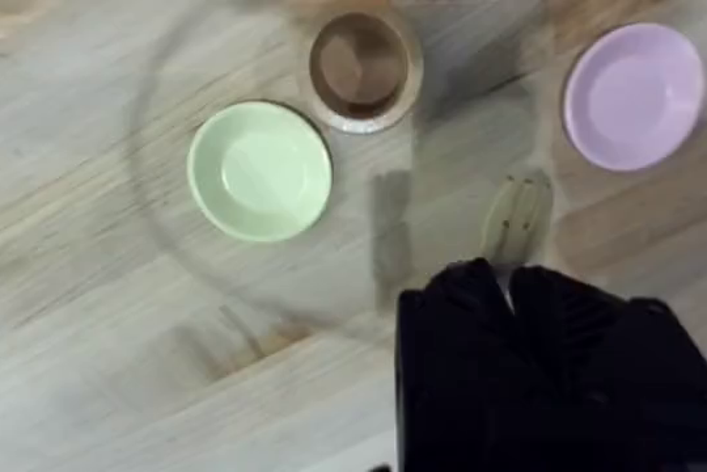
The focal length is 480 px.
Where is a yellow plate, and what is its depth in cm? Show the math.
Position in the image: (259, 172)
Endpoints: (186, 171), (331, 171)
Size in the image = 331 − 186 = 145 px
Physical size ≈ 8.0 cm
Distance = focal length × physical size / size in the image = 480 × 8.0 / 145 = 26.5 cm
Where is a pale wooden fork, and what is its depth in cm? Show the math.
Position in the image: (515, 218)
Endpoints: (491, 205), (542, 231)
Size in the image = √((542 − 491)² + (231 − 205)²) = 57 px
Physical size ≈ 2.4 cm
Distance = focal length × physical size / size in the image = 480 × 2.4 / 57 = 20.2 cm
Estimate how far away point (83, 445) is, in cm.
33.0
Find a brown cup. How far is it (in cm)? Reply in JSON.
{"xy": [358, 68], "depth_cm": 25.4}
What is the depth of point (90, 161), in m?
0.272
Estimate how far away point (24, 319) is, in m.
0.299
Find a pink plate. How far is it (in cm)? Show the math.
Position in the image: (633, 95)
Endpoints: (563, 97), (703, 97)
Size in the image = 703 − 563 = 140 px
Physical size ≈ 8.1 cm
Distance = focal length × physical size / size in the image = 480 × 8.1 / 140 = 27.8 cm
